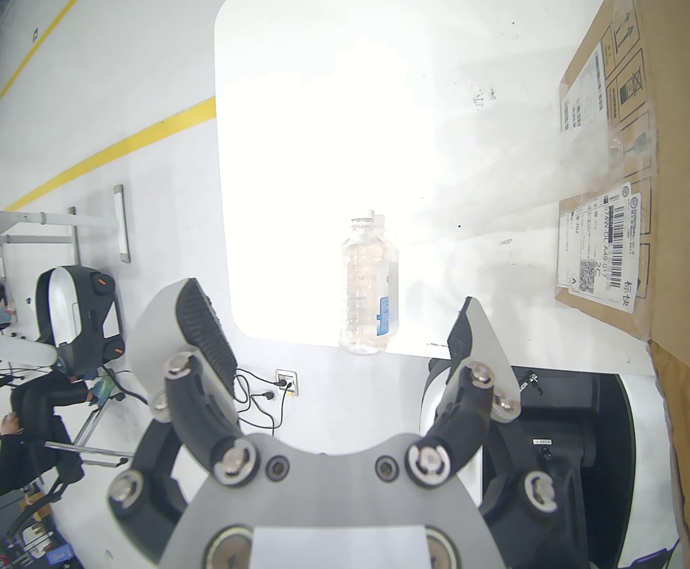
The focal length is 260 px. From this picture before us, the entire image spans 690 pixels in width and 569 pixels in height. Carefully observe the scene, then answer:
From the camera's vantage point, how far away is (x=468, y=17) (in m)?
0.290

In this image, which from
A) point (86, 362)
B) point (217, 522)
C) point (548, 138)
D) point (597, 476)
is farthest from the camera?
point (86, 362)

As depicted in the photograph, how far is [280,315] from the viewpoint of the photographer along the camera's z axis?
42.9 centimetres

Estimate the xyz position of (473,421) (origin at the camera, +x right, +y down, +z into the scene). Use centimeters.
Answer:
(4.2, 4.1, 7.7)

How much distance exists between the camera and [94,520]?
7.332 ft

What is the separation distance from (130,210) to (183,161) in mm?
489

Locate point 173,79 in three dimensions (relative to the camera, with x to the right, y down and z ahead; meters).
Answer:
(-0.822, -1.054, 1.228)

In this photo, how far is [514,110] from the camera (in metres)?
0.278

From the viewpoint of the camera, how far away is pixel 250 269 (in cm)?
44.2

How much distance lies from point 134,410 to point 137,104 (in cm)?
193.7

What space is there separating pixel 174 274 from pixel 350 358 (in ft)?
3.324

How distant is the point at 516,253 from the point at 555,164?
10.3cm

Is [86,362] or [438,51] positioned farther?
[86,362]

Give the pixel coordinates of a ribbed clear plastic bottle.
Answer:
(366, 291)

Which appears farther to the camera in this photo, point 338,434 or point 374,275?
point 338,434

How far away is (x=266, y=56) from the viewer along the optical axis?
1.290 ft

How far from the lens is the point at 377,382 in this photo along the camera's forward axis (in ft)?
3.307

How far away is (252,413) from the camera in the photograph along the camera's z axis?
125.1cm
